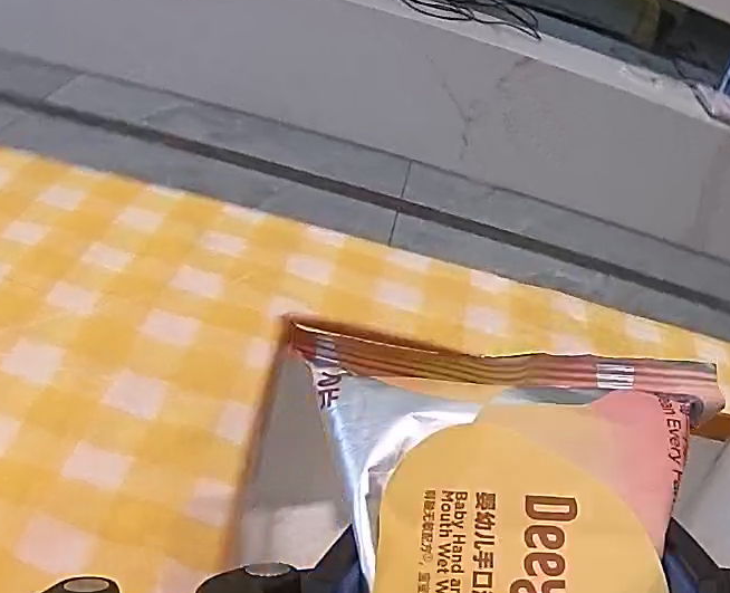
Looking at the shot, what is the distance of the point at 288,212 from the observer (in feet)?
4.89

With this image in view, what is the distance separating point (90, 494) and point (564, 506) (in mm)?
305

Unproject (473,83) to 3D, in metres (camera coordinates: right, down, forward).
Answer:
(0.216, -0.443, 1.687)

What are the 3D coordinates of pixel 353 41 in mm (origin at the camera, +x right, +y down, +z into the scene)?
(-36, -523, 1674)

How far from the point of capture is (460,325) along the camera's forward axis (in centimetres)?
55.7

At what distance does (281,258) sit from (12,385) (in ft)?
0.71

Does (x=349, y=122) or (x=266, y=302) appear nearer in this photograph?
(x=266, y=302)

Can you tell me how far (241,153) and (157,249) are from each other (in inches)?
44.08

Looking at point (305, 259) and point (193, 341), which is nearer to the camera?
point (193, 341)

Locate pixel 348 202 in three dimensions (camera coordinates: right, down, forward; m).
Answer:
(-0.032, -0.176, 1.568)

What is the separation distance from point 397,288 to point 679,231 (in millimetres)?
1396

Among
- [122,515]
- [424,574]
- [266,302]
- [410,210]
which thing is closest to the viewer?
[424,574]

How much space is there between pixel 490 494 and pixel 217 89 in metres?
1.75

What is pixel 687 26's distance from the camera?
1797 mm

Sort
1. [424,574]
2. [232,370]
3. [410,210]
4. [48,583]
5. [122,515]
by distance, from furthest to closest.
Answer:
[410,210], [232,370], [122,515], [48,583], [424,574]

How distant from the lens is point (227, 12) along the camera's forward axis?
1.67 metres

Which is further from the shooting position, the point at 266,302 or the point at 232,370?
the point at 266,302

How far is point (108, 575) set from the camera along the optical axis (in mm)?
333

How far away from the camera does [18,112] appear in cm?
157.4

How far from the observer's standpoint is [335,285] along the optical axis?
1.836ft

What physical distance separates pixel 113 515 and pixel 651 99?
1.56 meters

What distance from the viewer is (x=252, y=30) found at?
5.536ft

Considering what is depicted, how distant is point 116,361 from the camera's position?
17.49 inches
